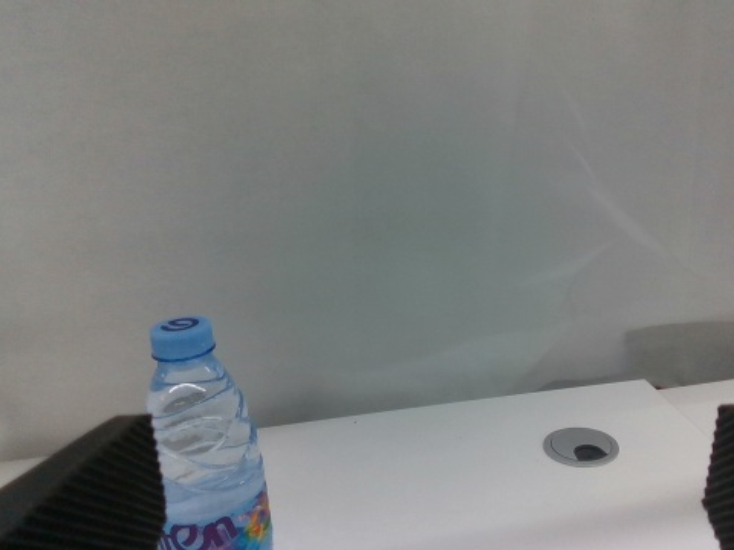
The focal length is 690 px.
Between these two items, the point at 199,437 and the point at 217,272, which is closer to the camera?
the point at 199,437

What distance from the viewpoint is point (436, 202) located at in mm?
600

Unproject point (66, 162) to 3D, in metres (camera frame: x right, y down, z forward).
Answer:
(-0.232, -0.087, 0.555)

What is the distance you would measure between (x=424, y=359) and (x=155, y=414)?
332 millimetres

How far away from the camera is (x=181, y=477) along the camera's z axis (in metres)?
0.354

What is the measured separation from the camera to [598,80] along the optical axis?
1.939ft

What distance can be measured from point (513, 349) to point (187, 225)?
316 millimetres

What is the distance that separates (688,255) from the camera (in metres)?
0.655

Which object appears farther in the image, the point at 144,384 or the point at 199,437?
the point at 144,384

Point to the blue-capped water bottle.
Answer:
[207, 436]

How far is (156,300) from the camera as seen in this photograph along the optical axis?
1.945ft

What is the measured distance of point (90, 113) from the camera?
547 mm

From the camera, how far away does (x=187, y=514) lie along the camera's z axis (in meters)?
0.362

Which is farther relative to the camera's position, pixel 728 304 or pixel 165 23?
pixel 728 304

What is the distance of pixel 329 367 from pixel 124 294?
0.184 metres

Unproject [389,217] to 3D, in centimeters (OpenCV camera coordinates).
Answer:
(1.9, -5.0, 59.8)

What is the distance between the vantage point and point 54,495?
0.090 metres

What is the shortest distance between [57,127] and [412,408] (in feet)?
1.193
